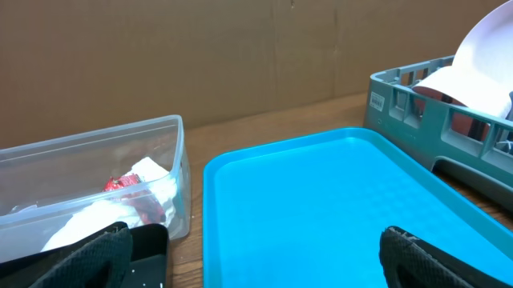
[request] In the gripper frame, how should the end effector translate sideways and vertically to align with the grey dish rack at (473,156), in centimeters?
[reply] right 25.7 and down 7.4
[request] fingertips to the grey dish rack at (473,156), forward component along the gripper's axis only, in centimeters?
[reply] 19.9
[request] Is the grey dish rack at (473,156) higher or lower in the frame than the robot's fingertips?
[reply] higher
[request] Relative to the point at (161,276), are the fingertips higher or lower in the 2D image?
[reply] higher
